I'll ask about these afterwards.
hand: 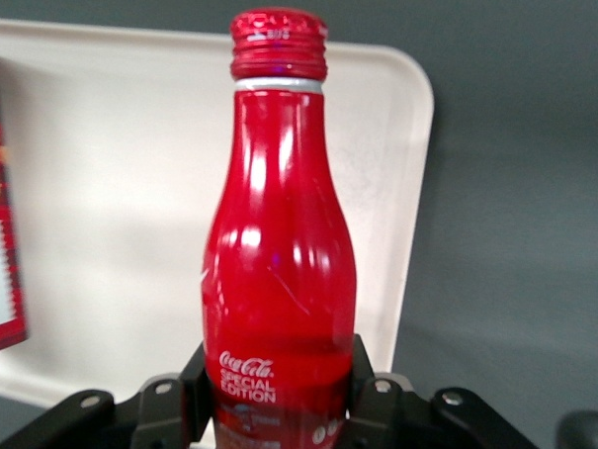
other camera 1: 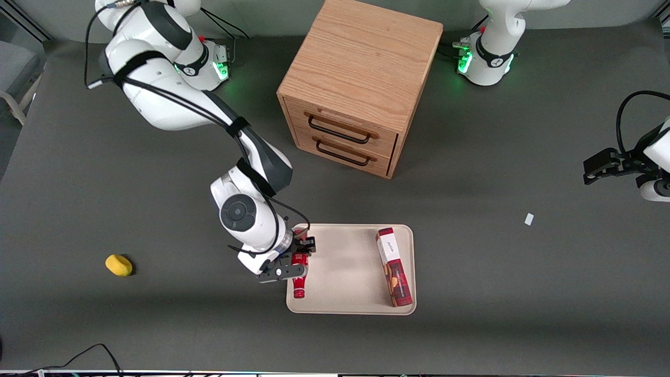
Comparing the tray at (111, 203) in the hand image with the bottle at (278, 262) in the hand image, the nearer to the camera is the bottle.
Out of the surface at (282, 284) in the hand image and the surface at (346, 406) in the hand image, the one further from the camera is the surface at (346, 406) in the hand image.
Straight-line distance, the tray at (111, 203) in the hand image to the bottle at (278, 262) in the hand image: 22 centimeters.
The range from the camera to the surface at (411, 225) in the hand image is 24 centimeters.
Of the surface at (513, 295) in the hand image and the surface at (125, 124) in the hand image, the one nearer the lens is the surface at (513, 295) in the hand image.
